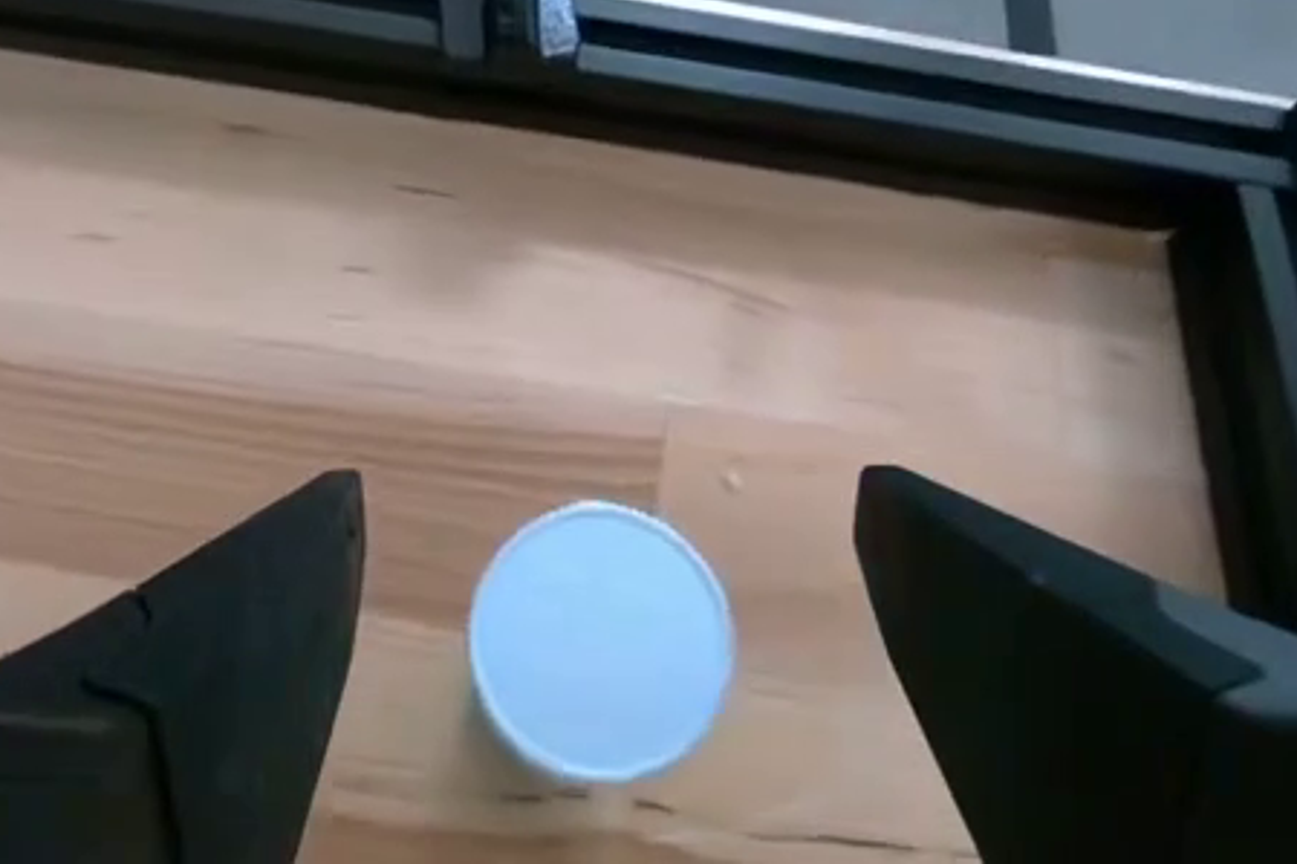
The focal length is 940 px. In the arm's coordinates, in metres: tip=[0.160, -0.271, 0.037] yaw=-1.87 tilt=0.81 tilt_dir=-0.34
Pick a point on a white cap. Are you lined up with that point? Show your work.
White cap: at (605, 631)
Spot straight below the gripper: (586, 586)
Offset right in the picture ≈ -0.004 m
Offset up in the picture ≈ -0.017 m
Picture right, in the arm's axes = (cos(yaw), sin(yaw)) = (cos(-1.87), sin(-1.87)) = (-0.295, -0.956)
Picture up, in the arm's axes = (-sin(yaw), cos(yaw)) = (0.956, -0.295)
Move = offset right × picture right + offset up × picture up = -0.004 × (-0.295, -0.956) + (-0.017) × (0.956, -0.295) = (-0.015, 0.009) m
New position = tip + move = (0.160, -0.271) + (-0.015, 0.009) = (0.145, -0.262) m
Length of the move = √((-0.015)² + 0.009²) = 0.017 m
Lined up (within 0.02 m)? 0.017 < 0.02, so yes
